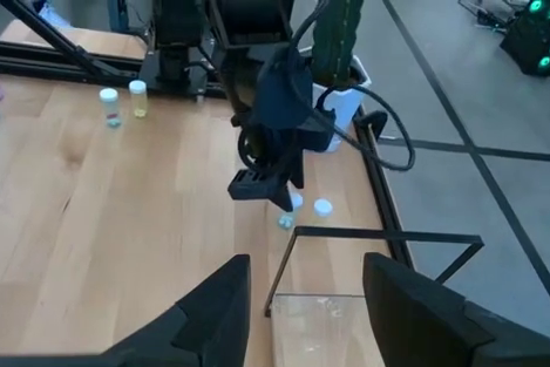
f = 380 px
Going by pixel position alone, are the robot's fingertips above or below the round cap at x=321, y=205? Below.
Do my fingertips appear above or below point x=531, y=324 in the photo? Above.
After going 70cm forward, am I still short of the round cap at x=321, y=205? No.
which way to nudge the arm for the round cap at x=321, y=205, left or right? Right.
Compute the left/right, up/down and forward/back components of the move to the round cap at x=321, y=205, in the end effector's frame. Right by 5.5cm, then down by 13.1cm, then forward by 41.8cm.
